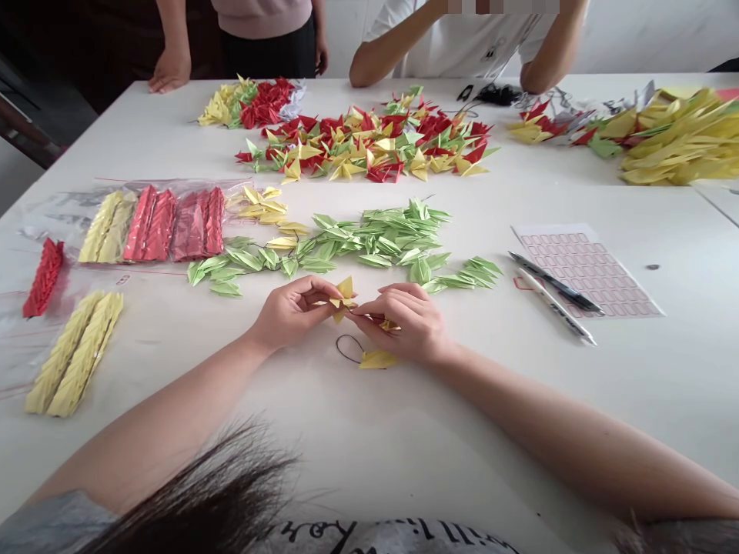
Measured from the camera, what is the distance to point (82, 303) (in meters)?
0.23

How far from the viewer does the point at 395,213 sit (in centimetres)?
38.4

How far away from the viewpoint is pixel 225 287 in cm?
29.0

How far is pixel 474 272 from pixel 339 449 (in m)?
0.32

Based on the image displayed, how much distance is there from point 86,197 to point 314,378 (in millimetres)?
528

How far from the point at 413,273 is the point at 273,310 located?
0.21 m

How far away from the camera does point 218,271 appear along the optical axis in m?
0.30

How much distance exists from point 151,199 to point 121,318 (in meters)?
0.25

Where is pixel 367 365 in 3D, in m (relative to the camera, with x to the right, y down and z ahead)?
(-0.004, 0.134, 0.287)

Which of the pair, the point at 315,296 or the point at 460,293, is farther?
the point at 460,293

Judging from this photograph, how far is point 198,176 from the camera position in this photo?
39.9 cm

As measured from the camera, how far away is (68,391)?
19.2 cm

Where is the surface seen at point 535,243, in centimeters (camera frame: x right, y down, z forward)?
(24.6, -6.9, 45.7)

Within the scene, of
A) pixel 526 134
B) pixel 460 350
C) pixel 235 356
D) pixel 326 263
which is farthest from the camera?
pixel 526 134

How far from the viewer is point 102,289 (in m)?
0.25

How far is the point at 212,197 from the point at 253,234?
0.377 feet

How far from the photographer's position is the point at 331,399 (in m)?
0.26

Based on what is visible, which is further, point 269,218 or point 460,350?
point 269,218

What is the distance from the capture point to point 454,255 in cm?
40.5

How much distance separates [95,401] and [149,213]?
1.105 ft

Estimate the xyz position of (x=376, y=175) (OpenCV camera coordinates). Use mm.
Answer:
(10, -253, 479)

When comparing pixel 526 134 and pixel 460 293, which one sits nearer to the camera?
pixel 460 293

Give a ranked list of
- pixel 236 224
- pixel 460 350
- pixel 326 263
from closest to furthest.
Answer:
pixel 460 350 → pixel 326 263 → pixel 236 224
